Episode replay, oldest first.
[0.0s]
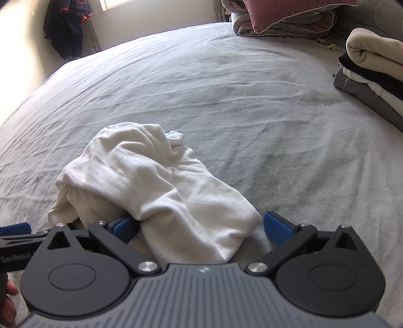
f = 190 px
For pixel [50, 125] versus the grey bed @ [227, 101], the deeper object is pixel [50, 125].
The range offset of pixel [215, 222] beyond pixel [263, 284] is 7.3 centimetres.
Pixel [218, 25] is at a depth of 94.7 centimetres.
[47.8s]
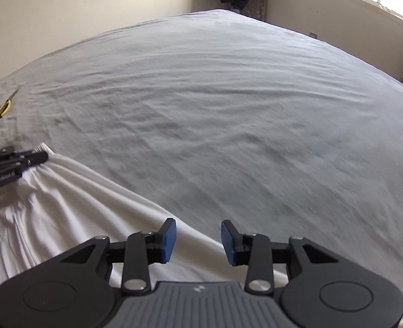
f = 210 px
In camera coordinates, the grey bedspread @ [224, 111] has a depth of 34.9 centimetres.
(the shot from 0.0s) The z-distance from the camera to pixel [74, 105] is 40.3 centimetres.
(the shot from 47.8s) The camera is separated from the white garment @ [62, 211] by 20.4 centimetres.
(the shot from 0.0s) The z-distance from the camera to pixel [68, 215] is 16.3 centimetres.
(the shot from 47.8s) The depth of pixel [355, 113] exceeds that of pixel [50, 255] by 22.0 centimetres.
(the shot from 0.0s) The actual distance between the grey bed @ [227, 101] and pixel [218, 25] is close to 105.2 centimetres.
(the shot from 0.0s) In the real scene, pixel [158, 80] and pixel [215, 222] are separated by 35.8 centimetres, point to point.
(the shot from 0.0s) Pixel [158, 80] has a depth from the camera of 37.6 centimetres.
